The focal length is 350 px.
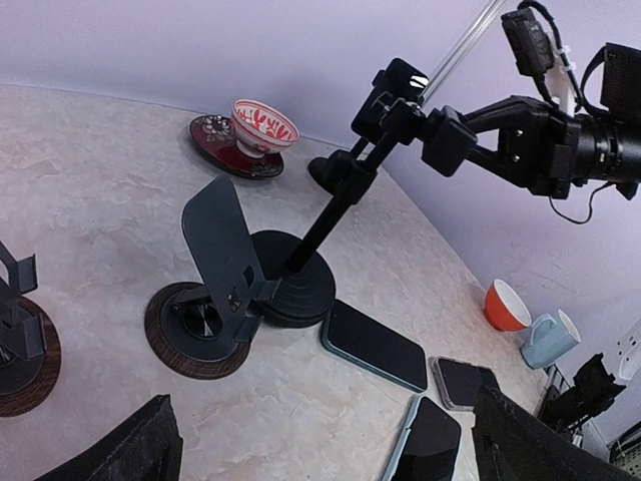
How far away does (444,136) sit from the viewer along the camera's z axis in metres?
0.204

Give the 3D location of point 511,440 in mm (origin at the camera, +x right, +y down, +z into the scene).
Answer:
(47, 50, 70)

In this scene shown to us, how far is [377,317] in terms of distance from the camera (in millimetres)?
436

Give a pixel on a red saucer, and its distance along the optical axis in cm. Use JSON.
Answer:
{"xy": [215, 147], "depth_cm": 49.9}

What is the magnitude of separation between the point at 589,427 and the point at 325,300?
730 mm

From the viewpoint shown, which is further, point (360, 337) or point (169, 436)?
point (360, 337)

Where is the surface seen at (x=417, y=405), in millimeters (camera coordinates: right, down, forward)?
(103, 176, 343)

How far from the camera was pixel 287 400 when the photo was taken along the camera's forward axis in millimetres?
280

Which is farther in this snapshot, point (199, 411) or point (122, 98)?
point (122, 98)

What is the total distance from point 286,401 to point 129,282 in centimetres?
16.8

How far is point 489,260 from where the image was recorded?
2.618 ft

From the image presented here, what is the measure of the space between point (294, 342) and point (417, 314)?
230 mm

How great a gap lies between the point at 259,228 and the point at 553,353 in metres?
0.584

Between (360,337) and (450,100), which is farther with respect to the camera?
(450,100)

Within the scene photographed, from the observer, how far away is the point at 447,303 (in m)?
0.573

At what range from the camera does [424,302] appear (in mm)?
529

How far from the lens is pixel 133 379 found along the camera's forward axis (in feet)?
0.711

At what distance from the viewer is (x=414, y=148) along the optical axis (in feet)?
3.068
